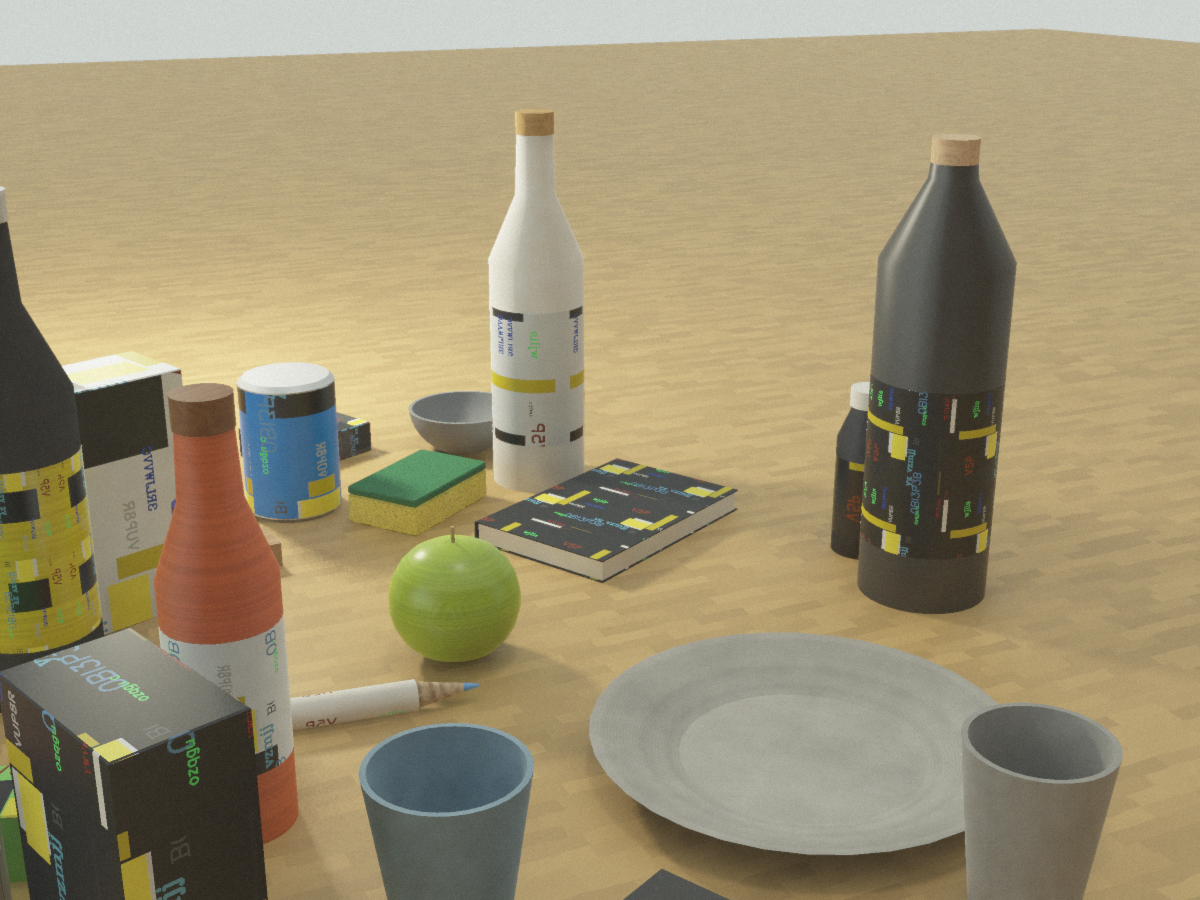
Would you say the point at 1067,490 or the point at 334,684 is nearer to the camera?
the point at 334,684

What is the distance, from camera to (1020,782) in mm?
641

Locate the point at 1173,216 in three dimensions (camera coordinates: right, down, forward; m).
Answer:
(0.909, -0.370, 2.357)

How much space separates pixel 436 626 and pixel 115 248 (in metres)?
1.413

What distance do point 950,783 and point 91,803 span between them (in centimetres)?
44.3

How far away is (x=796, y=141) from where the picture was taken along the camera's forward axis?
3.160m

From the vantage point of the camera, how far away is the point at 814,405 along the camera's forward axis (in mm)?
1432

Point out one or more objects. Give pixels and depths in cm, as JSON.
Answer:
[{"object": "can", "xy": [290, 441], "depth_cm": 112.5}]

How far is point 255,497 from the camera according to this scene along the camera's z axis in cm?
114.8

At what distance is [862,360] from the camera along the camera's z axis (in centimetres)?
158.0

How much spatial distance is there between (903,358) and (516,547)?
12.57 inches

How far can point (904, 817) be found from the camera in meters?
0.758

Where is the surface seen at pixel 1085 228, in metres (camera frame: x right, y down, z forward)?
(0.739, -0.337, 2.264)

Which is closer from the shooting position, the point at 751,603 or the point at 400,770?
the point at 400,770

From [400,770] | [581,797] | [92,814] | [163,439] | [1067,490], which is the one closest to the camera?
[92,814]

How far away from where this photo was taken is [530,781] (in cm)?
65.9

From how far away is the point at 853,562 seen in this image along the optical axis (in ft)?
3.546

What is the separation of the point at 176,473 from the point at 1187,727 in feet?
1.909
